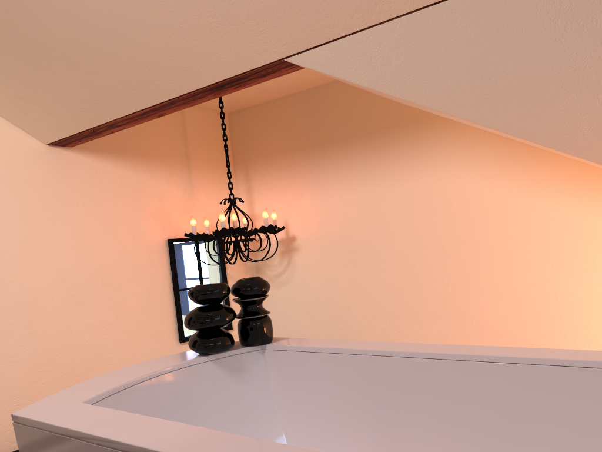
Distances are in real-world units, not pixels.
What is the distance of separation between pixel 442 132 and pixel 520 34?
4.66 ft

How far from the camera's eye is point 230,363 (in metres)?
1.52

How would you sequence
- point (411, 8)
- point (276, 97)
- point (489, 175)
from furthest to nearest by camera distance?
point (276, 97)
point (489, 175)
point (411, 8)

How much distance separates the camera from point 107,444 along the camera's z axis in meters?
0.88

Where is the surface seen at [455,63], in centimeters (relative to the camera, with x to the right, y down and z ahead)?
(44, -53, 150)

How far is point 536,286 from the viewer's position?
256 cm

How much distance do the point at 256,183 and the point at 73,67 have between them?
5.54 feet

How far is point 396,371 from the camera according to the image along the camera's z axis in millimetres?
1328

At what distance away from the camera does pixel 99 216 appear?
280 cm

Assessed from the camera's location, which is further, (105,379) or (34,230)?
(34,230)

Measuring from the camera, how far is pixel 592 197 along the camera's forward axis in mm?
2386

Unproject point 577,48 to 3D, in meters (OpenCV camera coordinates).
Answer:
(0.71, -0.51, 1.34)

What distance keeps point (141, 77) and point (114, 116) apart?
35 centimetres

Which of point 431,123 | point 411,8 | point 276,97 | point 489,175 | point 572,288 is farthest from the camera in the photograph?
point 276,97

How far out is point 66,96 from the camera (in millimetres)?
2176

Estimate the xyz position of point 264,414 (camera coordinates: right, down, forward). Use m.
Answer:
(-0.11, 0.49, 1.54)

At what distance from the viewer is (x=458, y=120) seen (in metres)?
1.90

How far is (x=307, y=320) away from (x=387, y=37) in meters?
2.18

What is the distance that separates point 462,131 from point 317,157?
3.00 feet

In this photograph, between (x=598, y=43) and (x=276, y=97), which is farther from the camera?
(x=276, y=97)

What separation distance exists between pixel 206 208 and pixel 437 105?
2.12 m

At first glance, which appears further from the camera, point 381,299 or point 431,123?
point 381,299

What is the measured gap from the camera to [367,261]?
3099 millimetres
